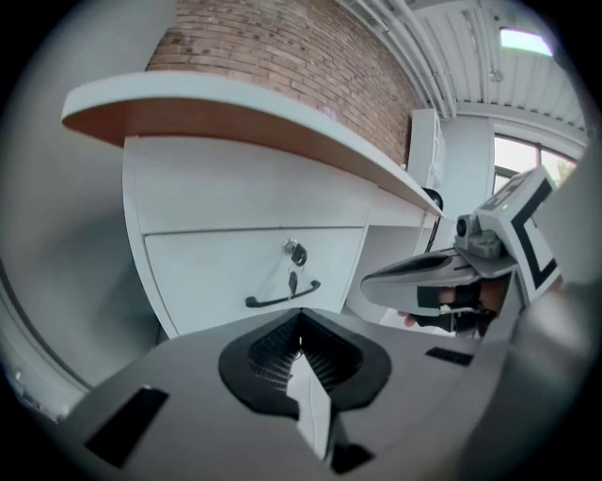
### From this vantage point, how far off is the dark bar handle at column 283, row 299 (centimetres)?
18.6

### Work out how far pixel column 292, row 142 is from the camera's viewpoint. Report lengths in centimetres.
10.2

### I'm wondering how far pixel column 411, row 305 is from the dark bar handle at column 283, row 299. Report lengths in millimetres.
150

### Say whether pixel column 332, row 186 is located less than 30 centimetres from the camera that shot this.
yes

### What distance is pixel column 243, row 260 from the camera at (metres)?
0.147

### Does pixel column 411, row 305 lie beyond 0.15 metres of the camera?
no

